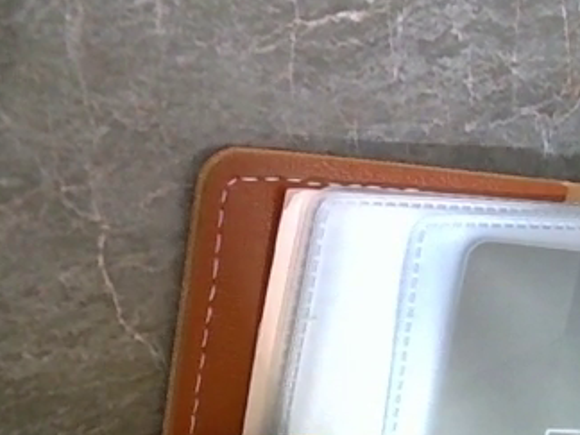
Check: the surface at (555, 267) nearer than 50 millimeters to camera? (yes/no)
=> No
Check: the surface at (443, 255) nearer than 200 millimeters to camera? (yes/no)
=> Yes
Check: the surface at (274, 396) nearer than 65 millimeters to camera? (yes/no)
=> No
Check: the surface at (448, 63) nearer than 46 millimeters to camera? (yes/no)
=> No
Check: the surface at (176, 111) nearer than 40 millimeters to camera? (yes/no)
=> No
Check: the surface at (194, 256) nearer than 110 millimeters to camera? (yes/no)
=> Yes
